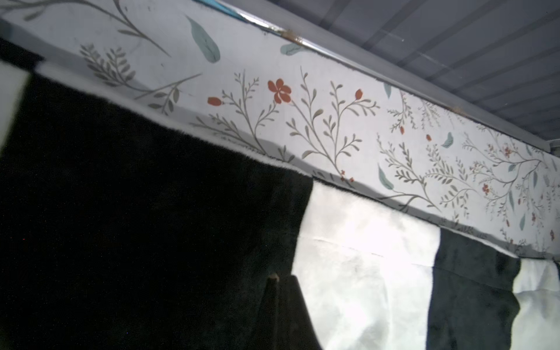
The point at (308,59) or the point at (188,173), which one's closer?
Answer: The point at (188,173)
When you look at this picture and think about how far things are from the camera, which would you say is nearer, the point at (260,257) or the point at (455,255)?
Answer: The point at (260,257)
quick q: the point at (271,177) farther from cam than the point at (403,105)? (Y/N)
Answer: N
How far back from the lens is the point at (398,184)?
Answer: 0.186 m
